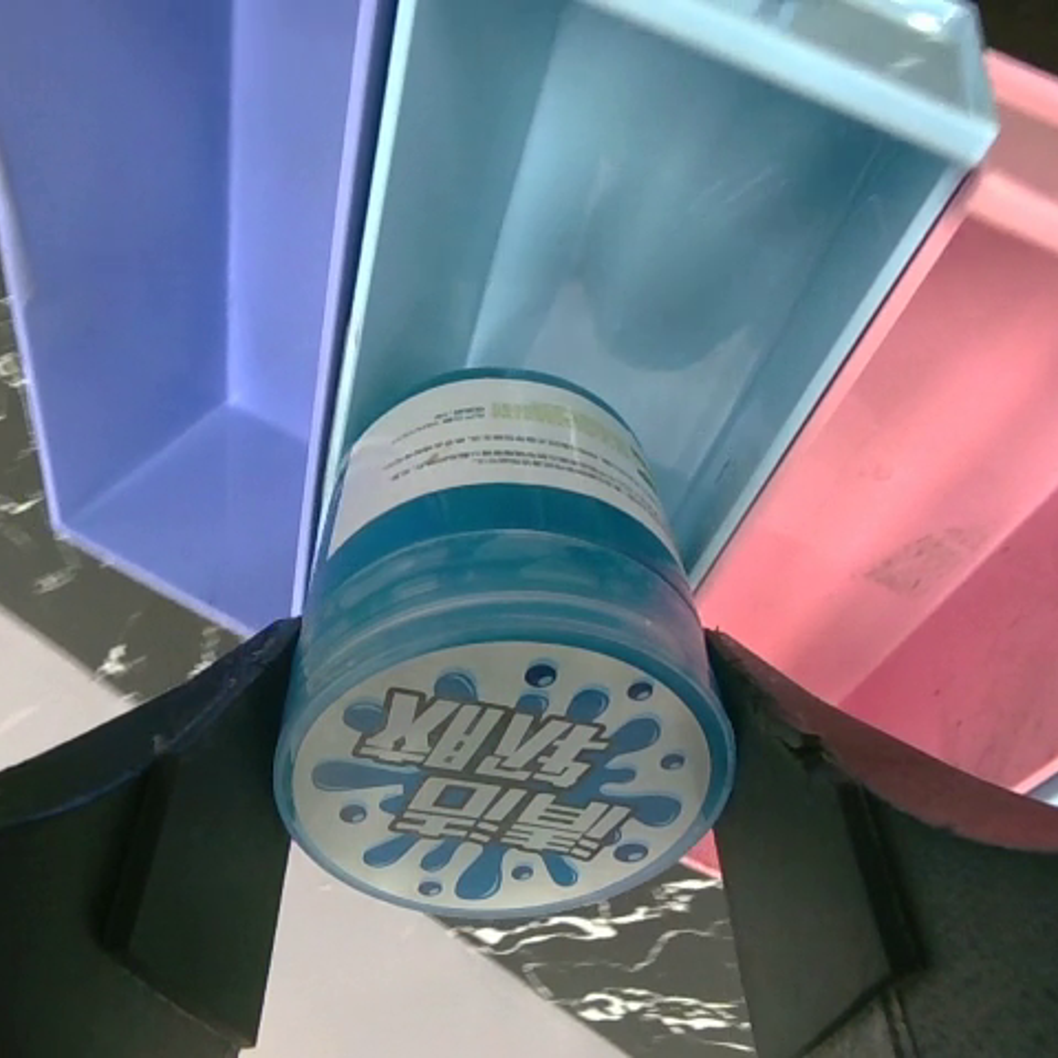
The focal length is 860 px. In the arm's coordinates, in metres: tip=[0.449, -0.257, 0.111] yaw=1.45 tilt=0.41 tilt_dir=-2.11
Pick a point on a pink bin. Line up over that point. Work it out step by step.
Pink bin: at (977, 556)
Spot straight below the gripper: (512, 648)
Offset right in the picture ≈ 0.085 m
Offset up in the picture ≈ -0.027 m, after correcting for the viewing angle (in raw pixels, the point is above the landing spot)
Picture right, in the arm's axes = (cos(yaw), sin(yaw)) = (cos(1.45), sin(1.45)) = (0.121, 0.993)
Picture up, in the arm's axes = (-sin(yaw), cos(yaw)) = (-0.993, 0.121)
Move = offset right · picture right + offset up · picture up = 0.085 · (0.121, 0.993) + (-0.027) · (-0.993, 0.121) = (0.037, 0.081) m
Goal = tip + move = (0.449, -0.257) + (0.037, 0.081) = (0.486, -0.176) m
Length of the move = √(0.037² + 0.081²) = 0.089 m
Lined up before the move (within 0.02 m)? 0.089 ≥ 0.02, so no
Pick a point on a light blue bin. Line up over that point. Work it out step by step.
Light blue bin: at (660, 203)
Spot straight below the gripper: (512, 648)
Offset right in the picture ≈ -0.003 m
Offset up in the picture ≈ 0.048 m
Picture right, in the arm's axes = (cos(yaw), sin(yaw)) = (cos(1.45), sin(1.45)) = (0.121, 0.993)
Picture up, in the arm's axes = (-sin(yaw), cos(yaw)) = (-0.993, 0.121)
Move = offset right · picture right + offset up · picture up = -0.003 · (0.121, 0.993) + 0.048 · (-0.993, 0.121) = (-0.048, 0.003) m
Goal = tip + move = (0.449, -0.257) + (-0.048, 0.003) = (0.401, -0.254) m
Length of the move = √((-0.048)² + 0.003²) = 0.048 m
Lined up before the move (within 0.02 m)? 0.048 ≥ 0.02, so no
